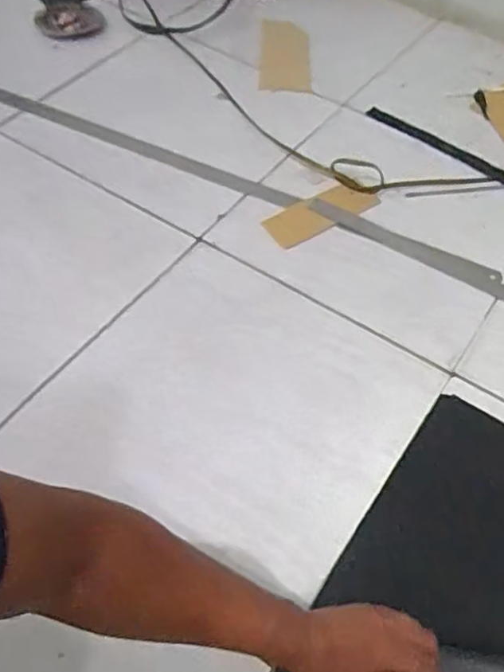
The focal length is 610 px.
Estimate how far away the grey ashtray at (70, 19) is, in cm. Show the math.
Edge pixels: (34, 23), (105, 20)
Real size ≈ 12.8 cm
Size in the image = sqrt((105 - 34)^2 + (23 - 20)^2) = 71 px
Distance = focal length * real size / size in the image = 610 * 12.8 / 71 = 110.0 cm
